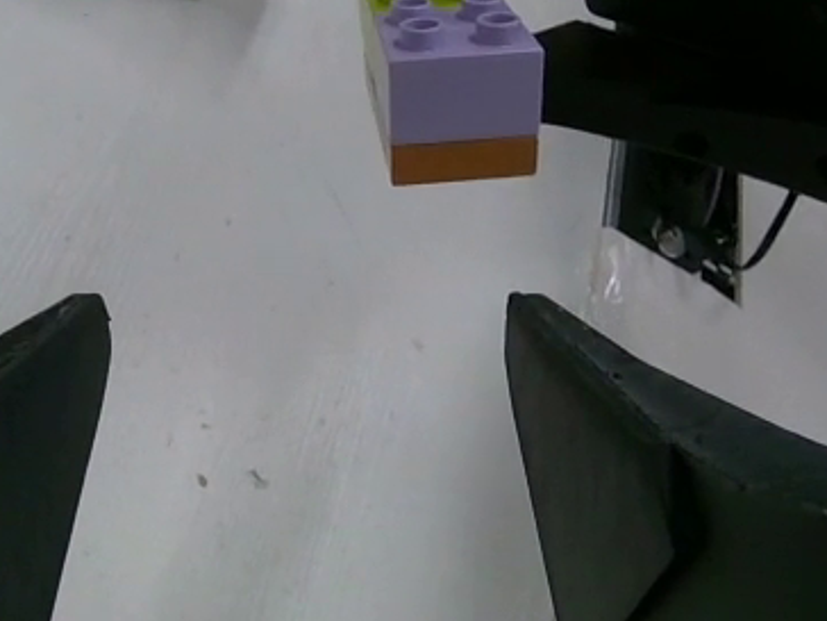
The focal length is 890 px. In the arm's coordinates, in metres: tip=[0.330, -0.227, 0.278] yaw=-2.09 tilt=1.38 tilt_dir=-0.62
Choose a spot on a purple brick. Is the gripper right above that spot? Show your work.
Purple brick: at (462, 64)
Spot straight below the gripper: (26, 516)
Error right in the image: about 0.030 m
Error up in the image: about 0.054 m
Image right, in the arm's axes = (cos(yaw), sin(yaw)) = (cos(-2.09), sin(-2.09)) = (-0.496, -0.868)
Image up, in the arm's axes = (-sin(yaw), cos(yaw)) = (0.868, -0.496)
Move = error right * image right + error up * image up = 0.030 * (-0.496, -0.868) + 0.054 * (0.868, -0.496) = (0.032, -0.053) m
Goal = tip + move = (0.330, -0.227) + (0.032, -0.053) = (0.362, -0.280) m
Length of the move = sqrt(0.032^2 + (-0.053)^2) = 0.062 m
Lined up (within 0.02 m)? 0.062 >= 0.02, so no
